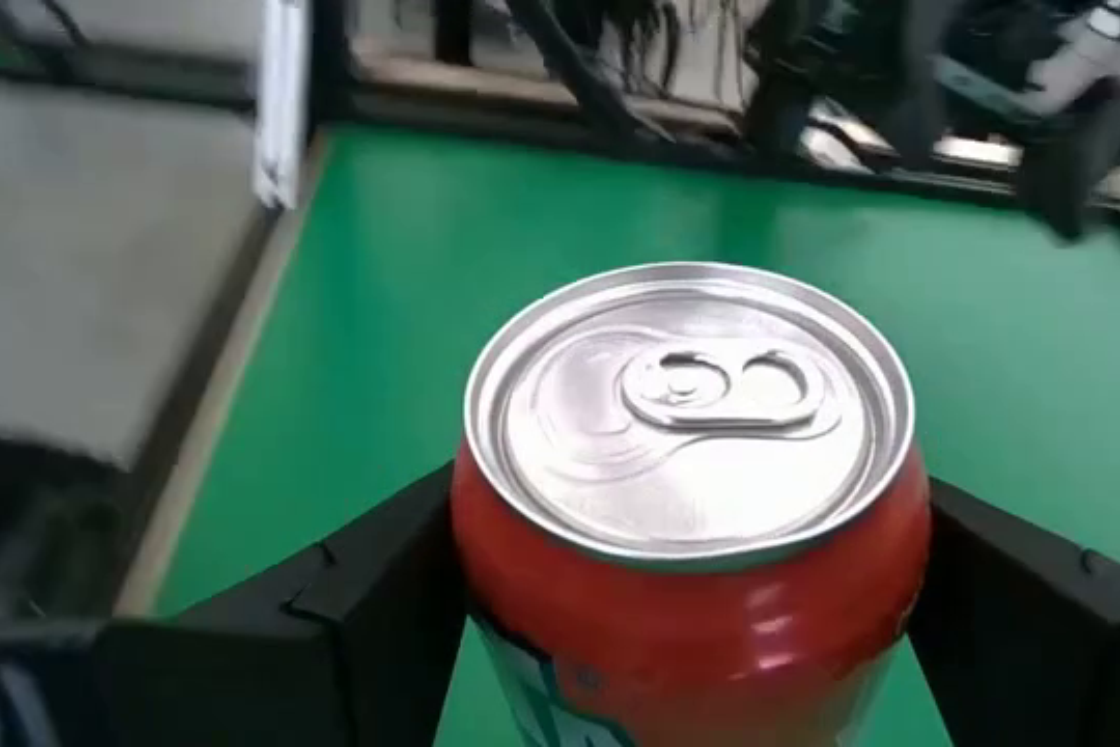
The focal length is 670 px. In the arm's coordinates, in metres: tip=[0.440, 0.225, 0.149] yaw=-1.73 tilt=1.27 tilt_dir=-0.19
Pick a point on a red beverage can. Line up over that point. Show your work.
Red beverage can: pixel (687, 467)
Going straight down, the gripper lands at: (684, 489)
Error right in the picture ≈ -0.006 m
Error up in the picture ≈ -0.021 m (measured parallel to the ground, though from here the point appears above the landing spot)
Picture right, in the arm's axes = (cos(yaw), sin(yaw)) = (cos(-1.73), sin(-1.73)) = (-0.159, -0.987)
Picture up, in the arm's axes = (-sin(yaw), cos(yaw)) = (0.987, -0.159)
Move = error right · picture right + error up · picture up = -0.006 · (-0.159, -0.987) + (-0.021) · (0.987, -0.159) = (-0.020, 0.009) m
Target = tip + move = (0.440, 0.225) + (-0.020, 0.009) = (0.420, 0.234) m
Length of the move = √((-0.020)² + 0.009²) = 0.022 m
Lined up before the move (within 0.02 m)? 0.022 ≥ 0.02, so no
